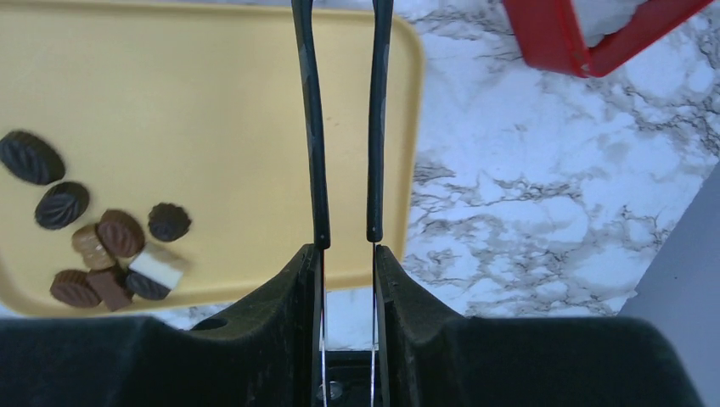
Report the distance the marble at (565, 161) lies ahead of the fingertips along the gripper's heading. 165 mm.
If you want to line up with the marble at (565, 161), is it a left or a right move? Right.
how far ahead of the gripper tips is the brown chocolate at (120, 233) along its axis 69 mm.
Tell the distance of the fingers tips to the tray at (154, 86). 178 mm.
